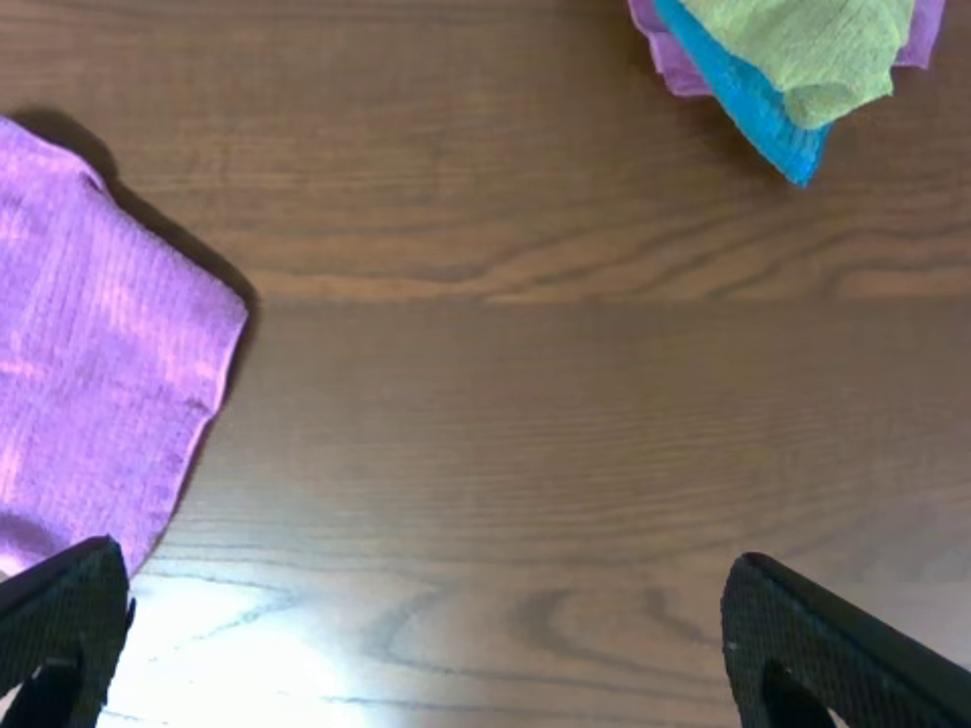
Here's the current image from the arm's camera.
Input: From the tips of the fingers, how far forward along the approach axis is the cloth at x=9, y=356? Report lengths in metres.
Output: Approximately 0.308 m
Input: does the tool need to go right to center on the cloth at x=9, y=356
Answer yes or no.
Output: No
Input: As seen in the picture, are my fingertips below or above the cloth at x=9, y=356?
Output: Below
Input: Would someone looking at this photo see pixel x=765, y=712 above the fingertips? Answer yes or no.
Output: No
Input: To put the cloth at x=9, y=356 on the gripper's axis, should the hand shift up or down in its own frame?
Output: Down
